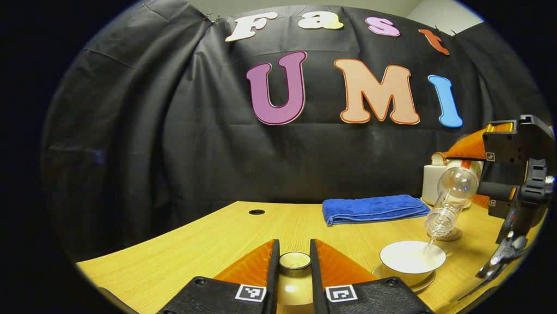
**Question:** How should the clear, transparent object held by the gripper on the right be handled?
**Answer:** Gently, with a light grip.

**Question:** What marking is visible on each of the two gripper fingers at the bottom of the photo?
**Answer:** Each finger bears a square black-and-white fiducial marker.

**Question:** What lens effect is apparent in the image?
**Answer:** Wide-angle fisheye distortion with dark corners.

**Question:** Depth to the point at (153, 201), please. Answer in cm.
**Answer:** The image puts the point at (153, 201) at a depth of 47.9 cm.

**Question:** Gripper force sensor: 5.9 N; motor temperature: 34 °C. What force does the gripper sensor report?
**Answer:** The gripper force sensor reports 5.9 N.

